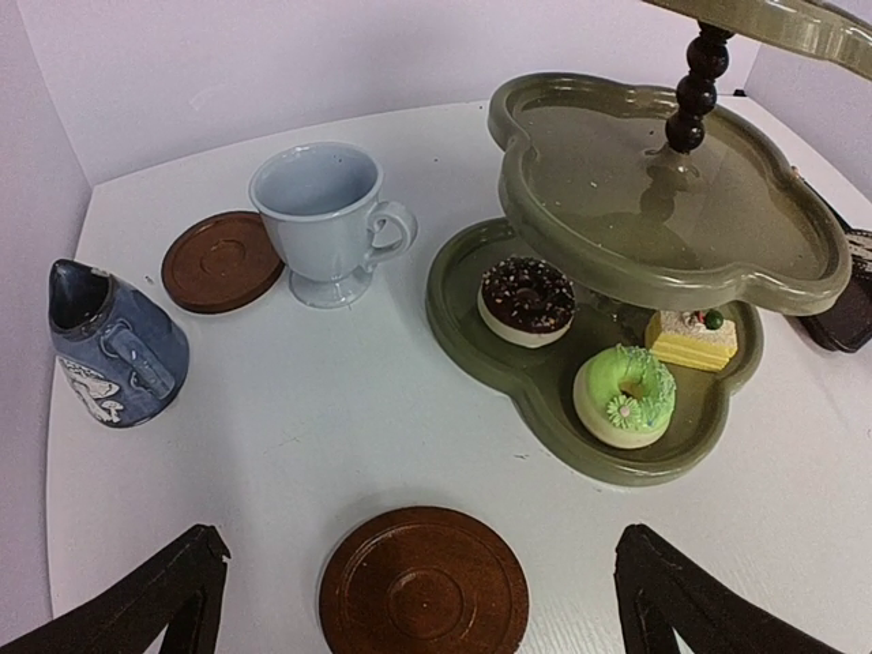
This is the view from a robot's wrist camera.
Would shifting the mug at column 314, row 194 a little to the right in the picture bring it closer to the yellow cake there?
[A] no [B] yes
B
In the camera image, the mug is absent from which side of the yellow cake: right or left?
[A] left [B] right
B
Ranked by vertical place in the image, with rank 1 nearest the top edge, which of the yellow cake or the mug has the lower-numbered rank?
[A] the mug [B] the yellow cake
A
